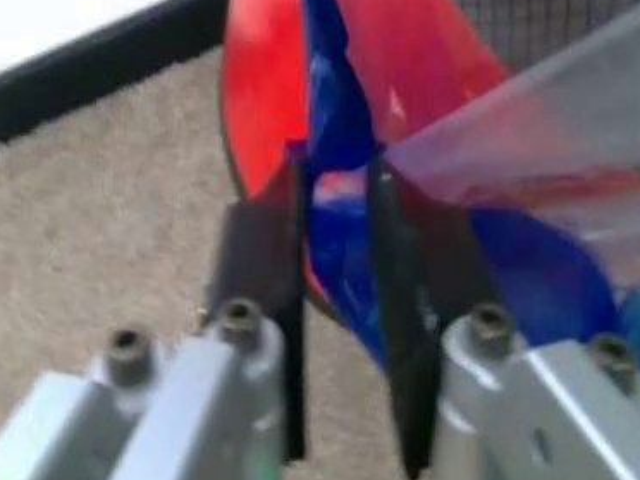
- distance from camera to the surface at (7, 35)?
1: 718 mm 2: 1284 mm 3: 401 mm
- 3
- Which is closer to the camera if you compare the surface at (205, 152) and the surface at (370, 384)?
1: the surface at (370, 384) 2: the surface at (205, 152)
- 1
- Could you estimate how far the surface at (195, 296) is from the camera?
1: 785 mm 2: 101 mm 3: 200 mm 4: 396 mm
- 4
